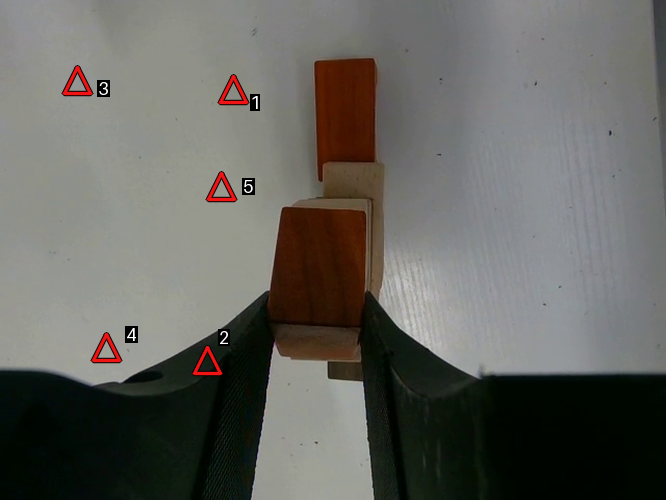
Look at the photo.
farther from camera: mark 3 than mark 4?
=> no
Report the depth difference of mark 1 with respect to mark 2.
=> 15.1 cm
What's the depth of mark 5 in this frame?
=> 25.6 cm
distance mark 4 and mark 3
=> 18.7 cm
